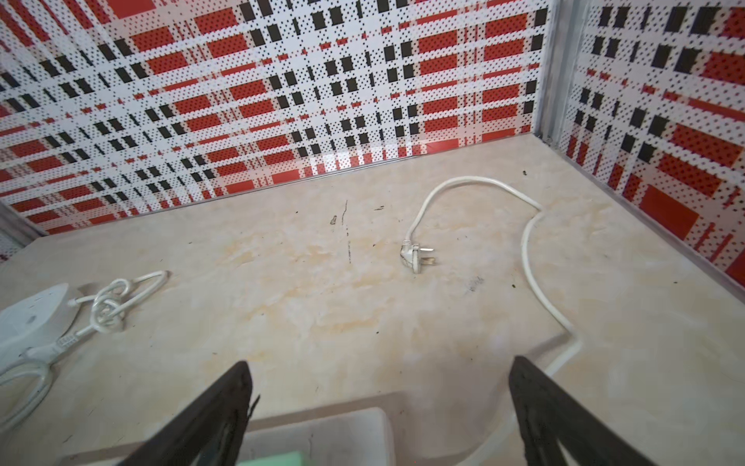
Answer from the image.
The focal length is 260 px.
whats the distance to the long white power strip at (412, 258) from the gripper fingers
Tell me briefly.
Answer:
approx 20.0 cm
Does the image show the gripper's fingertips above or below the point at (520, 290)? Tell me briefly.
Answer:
The gripper's fingertips appear below the point at (520, 290) in the image.
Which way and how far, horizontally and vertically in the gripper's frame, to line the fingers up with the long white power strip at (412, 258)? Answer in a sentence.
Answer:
It's 4.0 cm to the right and 6.8 cm down.
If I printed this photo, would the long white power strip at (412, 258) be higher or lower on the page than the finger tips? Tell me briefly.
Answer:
In the photo, the long white power strip at (412, 258) appears higher than the finger tips.
